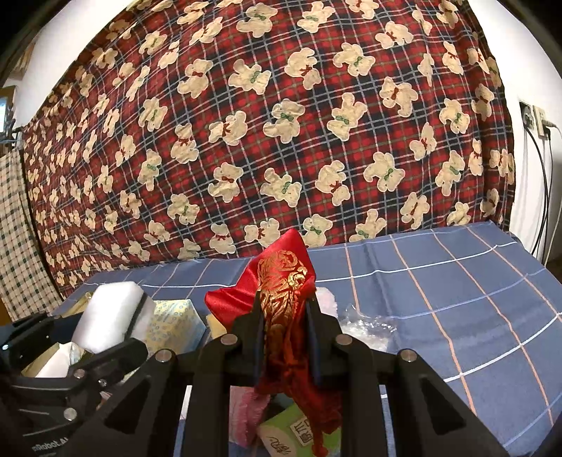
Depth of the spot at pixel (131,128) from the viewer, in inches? 12.3 inches
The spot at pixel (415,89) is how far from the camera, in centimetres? 24.1 centimetres
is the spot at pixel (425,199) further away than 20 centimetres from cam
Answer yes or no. yes
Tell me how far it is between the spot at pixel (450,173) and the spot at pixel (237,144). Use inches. 15.4 inches
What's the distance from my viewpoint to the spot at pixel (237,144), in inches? 13.0 inches
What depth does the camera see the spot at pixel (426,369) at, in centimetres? 5.4 centimetres
